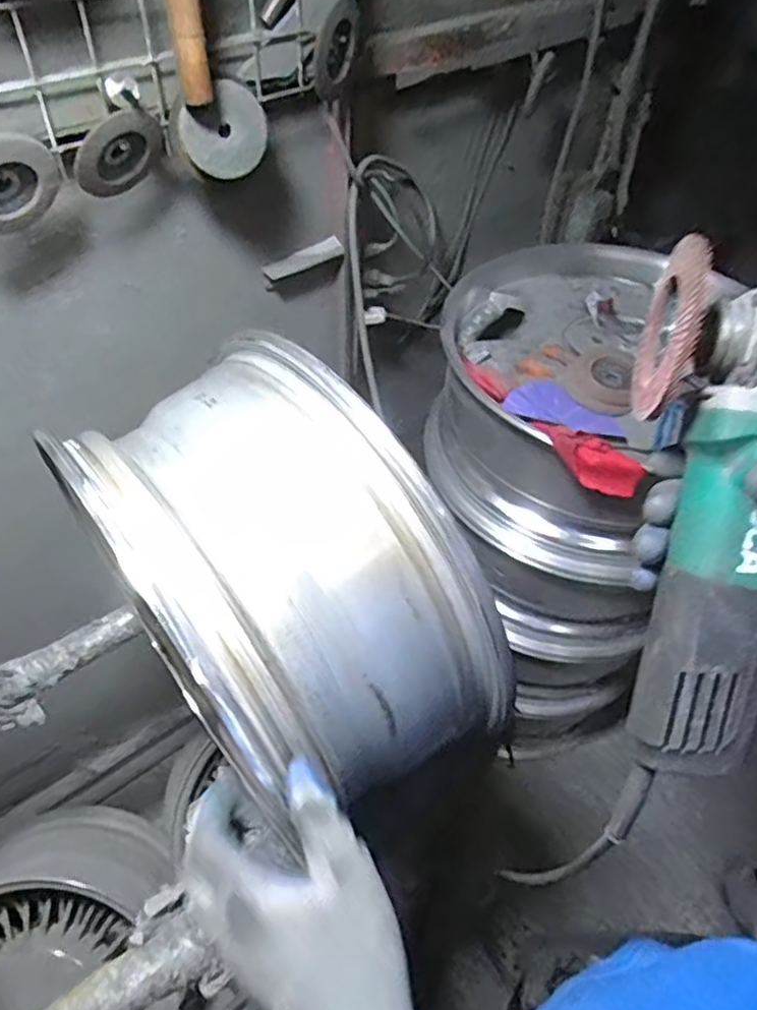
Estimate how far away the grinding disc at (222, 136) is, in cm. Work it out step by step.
Opposite edges: (222, 78), (222, 182)
Real size: about 10.6 cm
Size in pixels = 182 - 78 = 104 px
Focal length: about 660 px
Distance from the camera = focal length * real size / size in pixels = 660 * 10.6 / 104 = 67.3 cm
